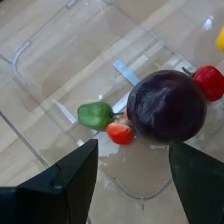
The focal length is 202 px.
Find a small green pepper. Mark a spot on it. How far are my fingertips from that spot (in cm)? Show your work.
Where the fingertips would meet: at (135, 149), depth ≈ 11.0 cm
Small green pepper: at (96, 115), depth ≈ 19.5 cm
Ahead = object depth - fingertip depth = 19.5 - 11.0 = 8.5 cm
Right of the fingertips ≈ -3.0 cm
Down from the fingertips ≈ -1.8 cm
Straight-line distance = √(ahead² + right² + down²) = √(8.5² + (-3.0)² + (-1.8)²) = 9.2 cm
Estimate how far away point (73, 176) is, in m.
0.066
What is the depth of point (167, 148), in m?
0.206
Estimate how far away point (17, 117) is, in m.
0.229
